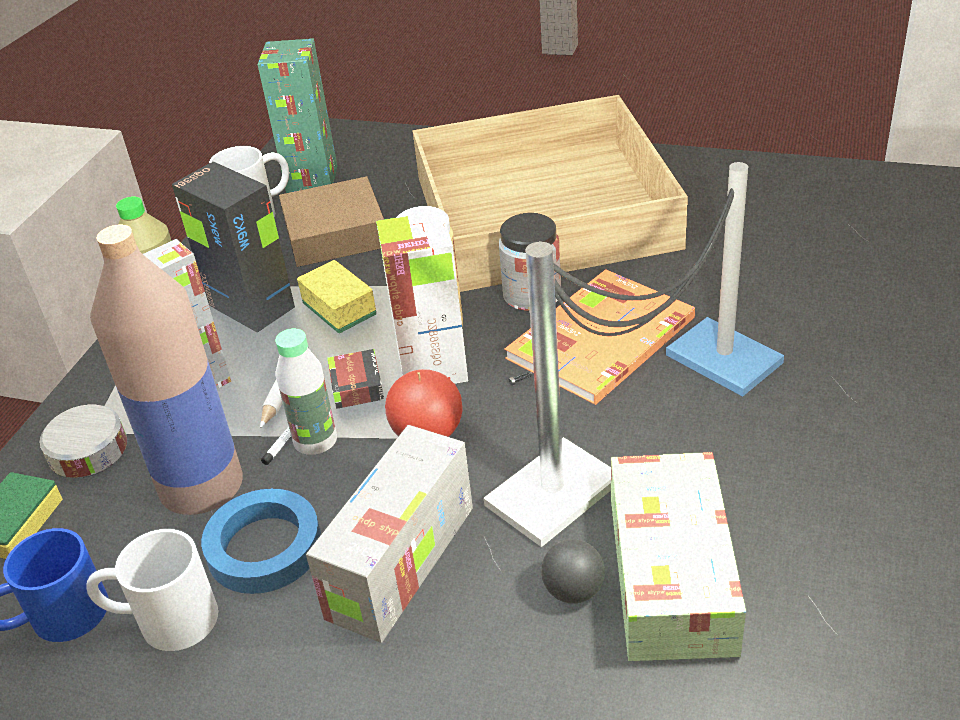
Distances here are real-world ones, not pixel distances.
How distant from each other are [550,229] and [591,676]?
21.36 inches

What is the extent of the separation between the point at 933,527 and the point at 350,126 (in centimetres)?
106.9

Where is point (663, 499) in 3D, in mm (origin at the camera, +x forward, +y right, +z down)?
(1017, 166, 126)

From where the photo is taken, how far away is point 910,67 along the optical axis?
1833 mm

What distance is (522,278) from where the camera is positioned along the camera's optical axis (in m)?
1.311

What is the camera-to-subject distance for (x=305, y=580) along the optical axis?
41.72 inches

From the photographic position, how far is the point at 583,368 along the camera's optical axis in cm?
123.8

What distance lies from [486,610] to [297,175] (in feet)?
2.598

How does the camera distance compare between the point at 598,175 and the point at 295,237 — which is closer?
the point at 295,237

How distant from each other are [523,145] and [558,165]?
58 mm

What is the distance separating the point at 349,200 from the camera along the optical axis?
4.902 ft

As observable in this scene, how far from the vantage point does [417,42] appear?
150.25 inches

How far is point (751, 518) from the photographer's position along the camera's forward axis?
107.4 centimetres

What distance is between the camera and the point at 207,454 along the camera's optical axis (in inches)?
43.25

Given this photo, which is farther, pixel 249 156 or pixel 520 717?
pixel 249 156

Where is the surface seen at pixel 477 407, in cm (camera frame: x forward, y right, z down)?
(122.5, -0.3, 5.2)

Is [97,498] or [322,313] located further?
[322,313]
